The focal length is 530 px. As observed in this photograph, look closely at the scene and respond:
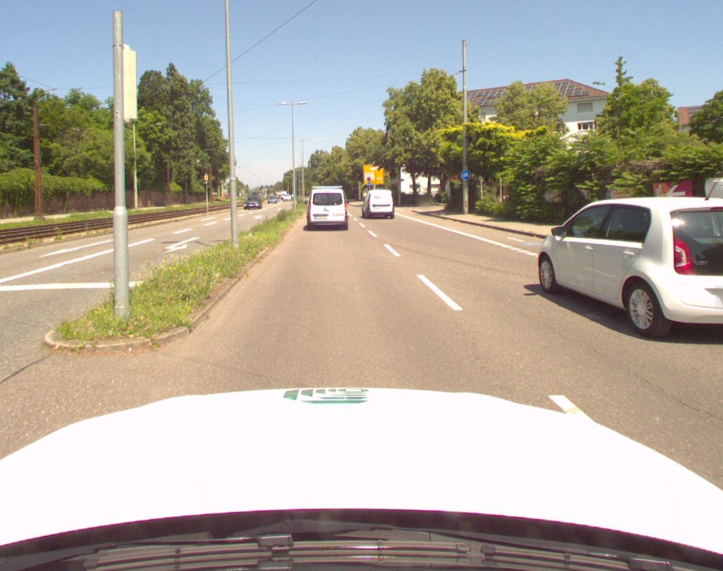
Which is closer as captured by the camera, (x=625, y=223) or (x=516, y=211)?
(x=625, y=223)

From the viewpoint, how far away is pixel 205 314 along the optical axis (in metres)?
6.69

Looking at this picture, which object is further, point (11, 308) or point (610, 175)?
point (610, 175)

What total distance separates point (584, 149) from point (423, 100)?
1534 inches

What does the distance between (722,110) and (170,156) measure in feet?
228

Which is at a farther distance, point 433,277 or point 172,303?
point 433,277

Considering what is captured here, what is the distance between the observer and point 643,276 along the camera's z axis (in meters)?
5.89

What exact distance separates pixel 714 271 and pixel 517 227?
17627mm

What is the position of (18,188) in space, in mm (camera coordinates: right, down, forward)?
(-25375, -6948, 36265)

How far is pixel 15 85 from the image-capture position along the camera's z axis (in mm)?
59908

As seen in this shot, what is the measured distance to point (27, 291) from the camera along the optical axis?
8.58 m

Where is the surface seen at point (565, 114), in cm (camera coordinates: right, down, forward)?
(2408, -2002, 6171)

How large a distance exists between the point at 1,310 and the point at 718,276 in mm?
8604

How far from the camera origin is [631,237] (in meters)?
6.28

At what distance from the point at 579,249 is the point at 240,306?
4617 mm

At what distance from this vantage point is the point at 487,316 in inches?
274

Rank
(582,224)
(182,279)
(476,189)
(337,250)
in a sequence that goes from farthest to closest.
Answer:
(476,189) > (337,250) > (182,279) > (582,224)

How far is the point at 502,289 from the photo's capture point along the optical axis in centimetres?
872

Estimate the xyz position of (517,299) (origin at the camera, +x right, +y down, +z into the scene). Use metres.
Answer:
(2.20, 0.15, 7.86)

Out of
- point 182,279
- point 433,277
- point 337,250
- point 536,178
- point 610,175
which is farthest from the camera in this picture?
point 536,178

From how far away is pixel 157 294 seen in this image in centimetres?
725

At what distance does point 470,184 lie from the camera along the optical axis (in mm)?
36099

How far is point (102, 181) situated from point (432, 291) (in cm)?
5314
